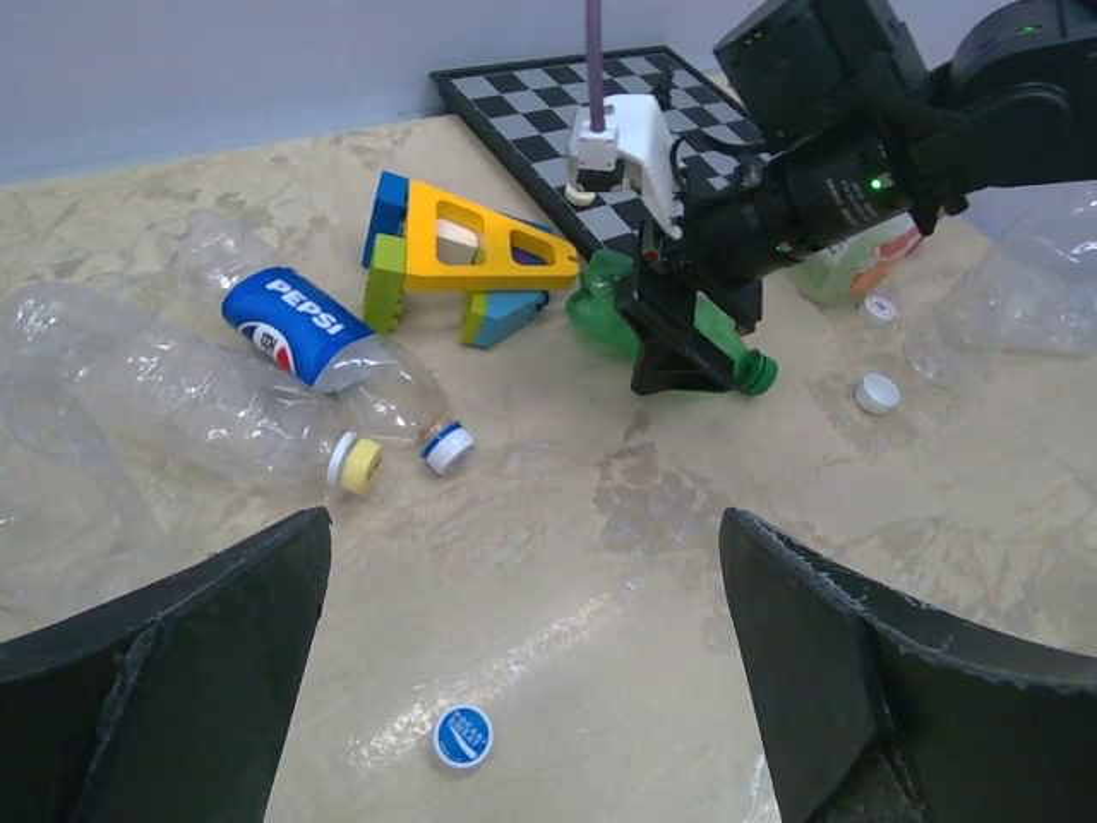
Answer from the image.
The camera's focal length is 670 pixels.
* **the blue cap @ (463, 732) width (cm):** 3
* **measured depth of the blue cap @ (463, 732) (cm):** 32
